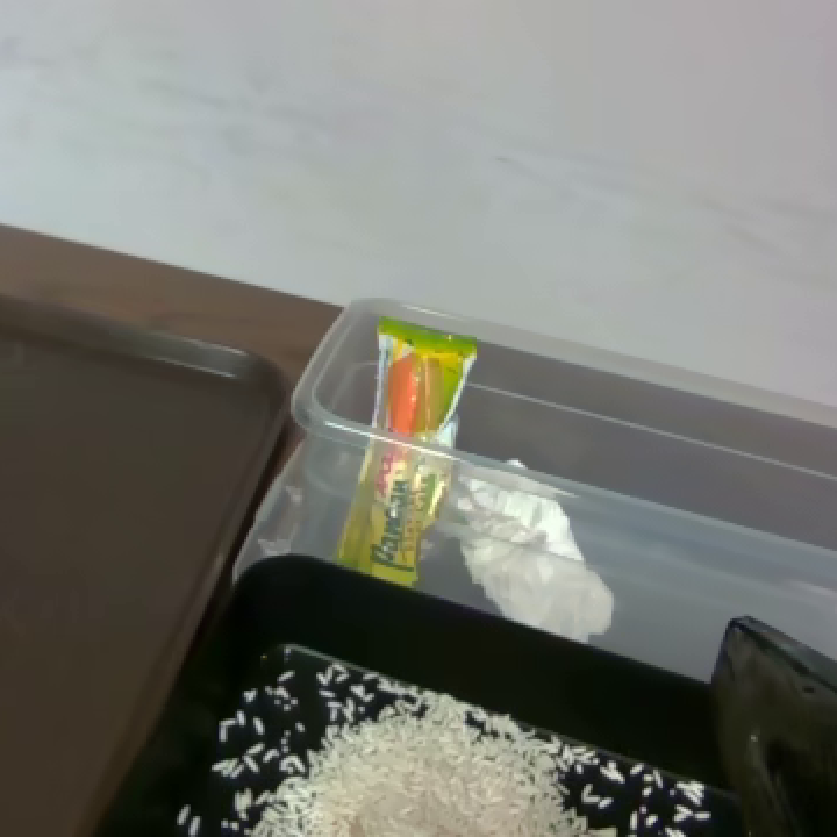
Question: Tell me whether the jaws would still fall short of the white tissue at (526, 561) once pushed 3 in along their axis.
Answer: yes

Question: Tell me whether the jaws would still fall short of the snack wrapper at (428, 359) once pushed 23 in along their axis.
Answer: no

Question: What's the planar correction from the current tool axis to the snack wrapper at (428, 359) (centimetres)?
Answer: 4.6 cm to the right, then 5.0 cm down

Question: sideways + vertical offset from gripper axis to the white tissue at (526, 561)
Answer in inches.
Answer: 3.4 in to the right, then 4.8 in down

